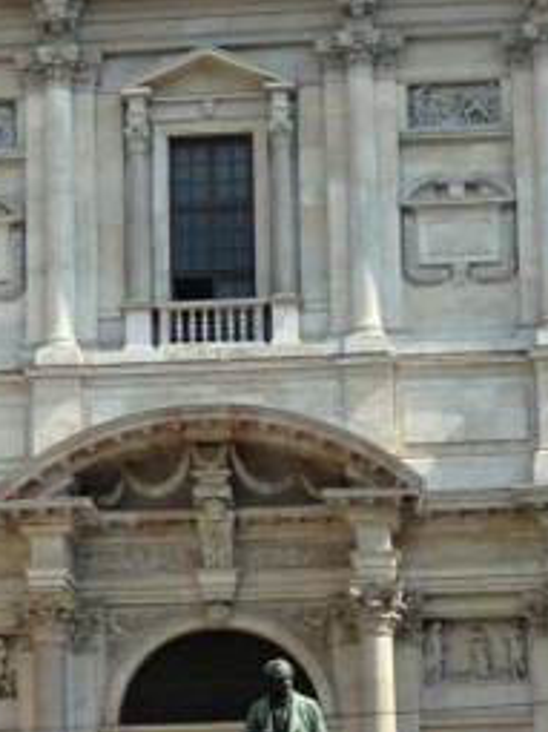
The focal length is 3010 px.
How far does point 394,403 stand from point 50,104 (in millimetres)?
6071

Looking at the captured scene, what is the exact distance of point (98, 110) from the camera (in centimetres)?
4012

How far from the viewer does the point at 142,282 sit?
39565 mm

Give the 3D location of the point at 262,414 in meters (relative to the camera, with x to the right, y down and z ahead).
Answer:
(-0.14, 0.61, 37.69)

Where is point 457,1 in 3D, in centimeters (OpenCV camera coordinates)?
(242, -480, 4010)

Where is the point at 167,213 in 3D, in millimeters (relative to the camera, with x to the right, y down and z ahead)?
(-1400, -2001, 39810)

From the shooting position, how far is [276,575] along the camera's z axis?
126 feet

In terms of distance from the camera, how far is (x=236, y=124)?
40050 millimetres

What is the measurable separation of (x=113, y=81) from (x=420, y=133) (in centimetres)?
415

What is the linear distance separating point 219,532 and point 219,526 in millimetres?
79

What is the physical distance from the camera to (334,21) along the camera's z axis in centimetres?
3999

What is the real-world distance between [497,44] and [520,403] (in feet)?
16.0

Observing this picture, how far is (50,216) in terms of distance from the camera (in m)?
39.4

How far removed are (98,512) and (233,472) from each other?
1.79 m

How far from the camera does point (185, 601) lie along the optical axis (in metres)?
38.4

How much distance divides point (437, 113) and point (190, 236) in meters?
3.63

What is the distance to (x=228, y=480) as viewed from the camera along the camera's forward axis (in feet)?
126

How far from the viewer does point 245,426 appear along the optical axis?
37.8m
